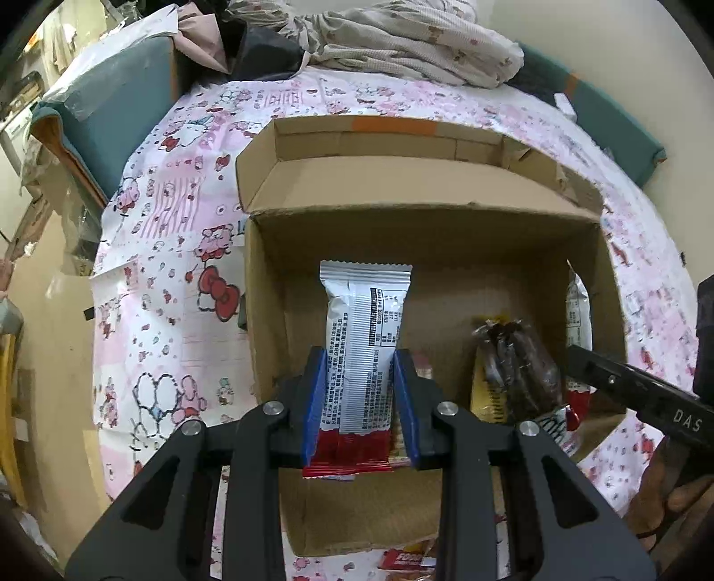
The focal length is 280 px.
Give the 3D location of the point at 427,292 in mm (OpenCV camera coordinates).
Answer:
(61, 5, 237)

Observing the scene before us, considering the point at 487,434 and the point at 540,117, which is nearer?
the point at 487,434

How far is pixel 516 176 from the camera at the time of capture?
0.247m

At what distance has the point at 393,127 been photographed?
268mm

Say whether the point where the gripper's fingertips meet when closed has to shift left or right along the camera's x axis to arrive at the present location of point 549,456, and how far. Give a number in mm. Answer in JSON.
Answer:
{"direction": "right", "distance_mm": 51}

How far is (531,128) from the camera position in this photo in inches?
21.35

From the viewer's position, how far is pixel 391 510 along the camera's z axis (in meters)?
0.171

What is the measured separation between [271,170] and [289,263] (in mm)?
92

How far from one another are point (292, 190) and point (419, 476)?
23.6cm

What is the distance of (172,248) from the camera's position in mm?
265

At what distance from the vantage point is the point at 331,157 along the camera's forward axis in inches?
10.04

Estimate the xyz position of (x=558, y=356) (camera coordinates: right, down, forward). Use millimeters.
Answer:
(213, 75, 231)

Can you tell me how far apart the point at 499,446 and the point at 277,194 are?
0.522 ft

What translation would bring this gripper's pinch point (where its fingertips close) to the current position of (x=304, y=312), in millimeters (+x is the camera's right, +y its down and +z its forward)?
(-44, -14, 88)

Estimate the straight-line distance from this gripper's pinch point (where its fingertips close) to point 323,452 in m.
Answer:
0.049

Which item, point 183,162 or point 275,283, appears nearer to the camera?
point 275,283

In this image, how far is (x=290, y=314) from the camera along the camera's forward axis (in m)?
0.216

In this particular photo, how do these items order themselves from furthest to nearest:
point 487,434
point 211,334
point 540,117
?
point 540,117
point 211,334
point 487,434

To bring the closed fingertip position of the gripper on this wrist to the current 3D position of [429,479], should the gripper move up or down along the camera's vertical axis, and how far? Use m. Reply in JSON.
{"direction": "down", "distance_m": 0.127}

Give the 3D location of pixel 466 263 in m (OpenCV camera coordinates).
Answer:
(0.100, -0.022, 0.242)

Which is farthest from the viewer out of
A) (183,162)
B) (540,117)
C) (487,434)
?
(540,117)

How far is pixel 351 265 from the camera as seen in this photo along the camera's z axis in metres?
0.128

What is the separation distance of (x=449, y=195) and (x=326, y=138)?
6.84 inches

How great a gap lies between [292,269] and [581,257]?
0.861 feet

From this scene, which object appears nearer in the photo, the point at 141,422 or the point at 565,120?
the point at 141,422

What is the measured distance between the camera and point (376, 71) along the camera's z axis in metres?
0.605

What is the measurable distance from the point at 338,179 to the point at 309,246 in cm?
5.1
